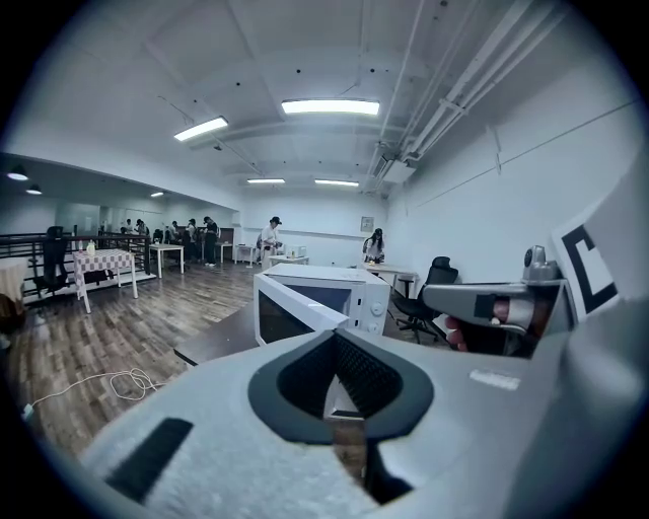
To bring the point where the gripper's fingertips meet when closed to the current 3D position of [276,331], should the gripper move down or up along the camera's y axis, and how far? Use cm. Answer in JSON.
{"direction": "down", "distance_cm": 13.5}

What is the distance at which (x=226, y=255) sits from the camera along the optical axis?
5468 mm

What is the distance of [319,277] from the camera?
496mm

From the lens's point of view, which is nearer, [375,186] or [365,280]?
[365,280]

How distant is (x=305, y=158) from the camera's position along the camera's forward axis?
12.075 ft

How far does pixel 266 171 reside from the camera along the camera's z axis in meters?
4.30

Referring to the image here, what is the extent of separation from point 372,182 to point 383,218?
1320 mm

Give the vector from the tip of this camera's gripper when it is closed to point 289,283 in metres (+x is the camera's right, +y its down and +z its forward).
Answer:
(-0.132, 0.029, 0.368)

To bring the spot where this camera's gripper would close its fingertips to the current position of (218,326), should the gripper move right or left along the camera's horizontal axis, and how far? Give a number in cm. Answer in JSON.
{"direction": "left", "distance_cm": 45.9}

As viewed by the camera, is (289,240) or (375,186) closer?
(375,186)

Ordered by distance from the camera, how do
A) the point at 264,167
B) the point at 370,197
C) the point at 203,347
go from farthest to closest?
the point at 370,197 → the point at 264,167 → the point at 203,347

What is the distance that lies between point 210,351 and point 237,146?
4482 mm

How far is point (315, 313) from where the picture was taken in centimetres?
24.3

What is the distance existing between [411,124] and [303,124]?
6.435 ft

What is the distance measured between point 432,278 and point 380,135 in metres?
2.35

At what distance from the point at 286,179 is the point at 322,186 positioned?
1.26m

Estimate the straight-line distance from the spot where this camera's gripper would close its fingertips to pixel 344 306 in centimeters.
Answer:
43.4

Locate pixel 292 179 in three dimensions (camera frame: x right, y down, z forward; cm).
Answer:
(-119.8, -262.9, 477.3)

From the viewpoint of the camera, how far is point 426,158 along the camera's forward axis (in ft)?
7.93

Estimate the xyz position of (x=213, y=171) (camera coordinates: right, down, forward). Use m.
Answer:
(-3.453, -2.593, 3.619)

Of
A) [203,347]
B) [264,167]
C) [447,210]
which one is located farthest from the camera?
[264,167]

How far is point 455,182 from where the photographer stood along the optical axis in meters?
1.69

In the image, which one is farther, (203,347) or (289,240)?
(289,240)

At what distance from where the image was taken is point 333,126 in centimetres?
244.3

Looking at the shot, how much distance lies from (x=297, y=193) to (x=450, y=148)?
458.9cm

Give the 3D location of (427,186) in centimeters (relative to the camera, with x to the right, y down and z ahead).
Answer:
(189.3, -137.0, 246.7)

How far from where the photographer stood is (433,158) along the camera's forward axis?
217.7 cm
